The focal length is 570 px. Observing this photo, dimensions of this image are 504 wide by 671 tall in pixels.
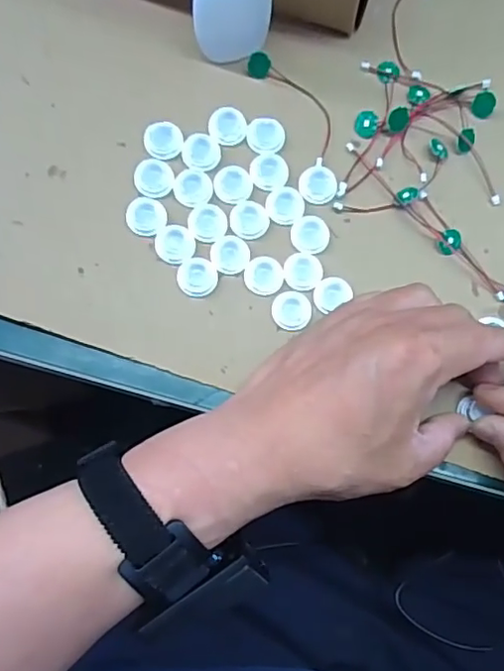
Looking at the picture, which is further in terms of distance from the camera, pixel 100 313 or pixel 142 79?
pixel 142 79

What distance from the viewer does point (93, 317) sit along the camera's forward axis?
338mm

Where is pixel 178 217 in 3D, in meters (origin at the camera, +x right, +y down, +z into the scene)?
(-0.043, -0.067, 0.355)

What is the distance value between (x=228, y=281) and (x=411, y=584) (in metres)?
0.30

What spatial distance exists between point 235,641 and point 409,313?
0.898ft

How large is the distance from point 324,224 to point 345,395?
13.0 cm

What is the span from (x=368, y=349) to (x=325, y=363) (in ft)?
0.07

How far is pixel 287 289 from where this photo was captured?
0.34m

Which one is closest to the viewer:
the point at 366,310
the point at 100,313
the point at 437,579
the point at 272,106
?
the point at 366,310

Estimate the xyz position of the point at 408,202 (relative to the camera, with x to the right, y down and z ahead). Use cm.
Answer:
(9.5, -7.8, 35.6)

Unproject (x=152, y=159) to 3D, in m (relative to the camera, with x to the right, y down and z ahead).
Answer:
(-0.058, -0.101, 0.363)

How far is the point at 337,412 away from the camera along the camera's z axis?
264 mm

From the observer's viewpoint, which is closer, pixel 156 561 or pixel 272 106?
pixel 156 561

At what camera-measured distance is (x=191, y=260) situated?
34.8 cm

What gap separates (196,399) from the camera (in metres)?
0.33

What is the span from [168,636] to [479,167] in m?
0.38

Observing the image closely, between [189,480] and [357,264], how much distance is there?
17.3 centimetres

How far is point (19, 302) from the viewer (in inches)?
13.34

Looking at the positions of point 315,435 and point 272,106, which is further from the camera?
point 272,106

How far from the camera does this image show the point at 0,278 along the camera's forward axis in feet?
1.13

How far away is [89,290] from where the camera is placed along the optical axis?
13.44 inches

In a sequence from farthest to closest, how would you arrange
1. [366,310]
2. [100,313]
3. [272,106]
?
[272,106] > [100,313] > [366,310]

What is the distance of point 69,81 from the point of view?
0.38m
